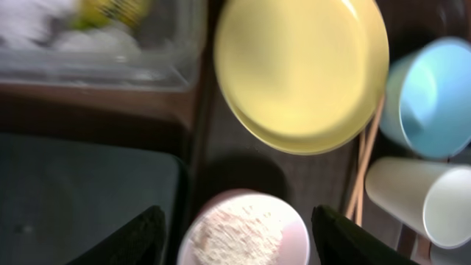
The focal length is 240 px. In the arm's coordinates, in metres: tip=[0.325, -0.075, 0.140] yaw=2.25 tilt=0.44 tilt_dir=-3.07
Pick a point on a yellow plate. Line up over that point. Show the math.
Yellow plate: pixel (302, 54)
Spot straight below the gripper: (198, 152)
Gap right in the picture ≈ 0.109 m
Gap up in the picture ≈ 0.101 m
Picture right, in the arm's axes = (cos(yaw), sin(yaw)) = (cos(2.25), sin(2.25)) = (-0.628, 0.778)
Picture up, in the arm's axes = (-sin(yaw), cos(yaw)) = (-0.778, -0.628)
Move = gap right * picture right + gap up * picture up = 0.109 * (-0.628, 0.778) + 0.101 * (-0.778, -0.628) = (-0.147, 0.021) m
New position = tip + move = (0.325, -0.075) + (-0.147, 0.021) = (0.178, -0.054) m
Distance to move = sqrt((-0.147)^2 + 0.021^2) = 0.148 m
Already lined up (within 0.02 m)? 0.148 >= 0.02, so no
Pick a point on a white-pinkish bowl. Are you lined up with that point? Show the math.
White-pinkish bowl: pixel (295, 247)
Spot straight below the gripper: (198, 152)
Gap right in the picture ≈ 0.097 m
Gap up in the picture ≈ -0.100 m
Picture right, in the arm's axes = (cos(yaw), sin(yaw)) = (cos(2.25), sin(2.25)) = (-0.628, 0.778)
Picture up, in the arm's axes = (-sin(yaw), cos(yaw)) = (-0.778, -0.628)
Move = gap right * picture right + gap up * picture up = 0.097 * (-0.628, 0.778) + (-0.100) * (-0.778, -0.628) = (0.017, 0.138) m
New position = tip + move = (0.325, -0.075) + (0.017, 0.138) = (0.342, 0.063) m
Distance to move = sqrt(0.017^2 + 0.138^2) = 0.139 m
Lined up (within 0.02 m)? 0.139 >= 0.02, so no
